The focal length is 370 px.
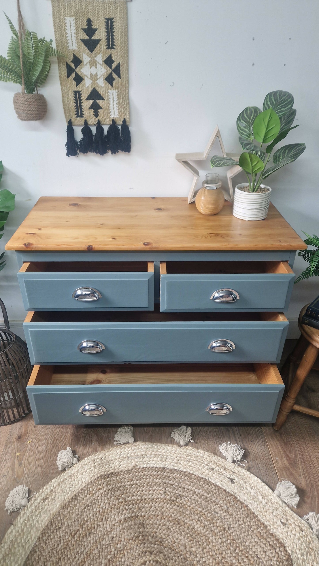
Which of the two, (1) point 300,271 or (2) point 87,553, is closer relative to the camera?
(2) point 87,553

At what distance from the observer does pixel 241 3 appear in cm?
123

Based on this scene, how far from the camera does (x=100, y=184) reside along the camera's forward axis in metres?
1.51

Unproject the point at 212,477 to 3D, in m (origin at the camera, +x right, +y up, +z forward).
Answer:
(0.18, -0.67, 1.28)

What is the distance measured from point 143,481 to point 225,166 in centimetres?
113

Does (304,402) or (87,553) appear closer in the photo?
(87,553)

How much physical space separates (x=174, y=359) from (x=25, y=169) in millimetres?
931

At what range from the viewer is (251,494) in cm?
124

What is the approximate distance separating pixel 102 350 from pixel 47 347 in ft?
0.59

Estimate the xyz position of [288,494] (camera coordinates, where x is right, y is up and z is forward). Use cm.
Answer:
(43, -70, 123)

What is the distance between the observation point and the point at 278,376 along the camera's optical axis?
4.14 ft

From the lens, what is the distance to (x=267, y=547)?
3.67ft

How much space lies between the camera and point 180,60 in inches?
51.3

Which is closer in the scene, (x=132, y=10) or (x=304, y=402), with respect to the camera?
(x=132, y=10)

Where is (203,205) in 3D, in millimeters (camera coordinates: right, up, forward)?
(158, 278, 1337)

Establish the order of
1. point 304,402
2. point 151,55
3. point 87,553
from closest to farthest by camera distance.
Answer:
1. point 87,553
2. point 151,55
3. point 304,402

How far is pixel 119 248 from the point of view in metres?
1.14

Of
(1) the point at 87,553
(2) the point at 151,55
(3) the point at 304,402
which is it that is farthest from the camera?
(3) the point at 304,402

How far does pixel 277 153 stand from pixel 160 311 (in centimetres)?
67

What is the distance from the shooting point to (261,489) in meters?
1.25

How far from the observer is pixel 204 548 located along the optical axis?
43.8 inches

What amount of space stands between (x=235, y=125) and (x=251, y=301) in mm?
678

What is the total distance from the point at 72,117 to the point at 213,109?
1.69 ft
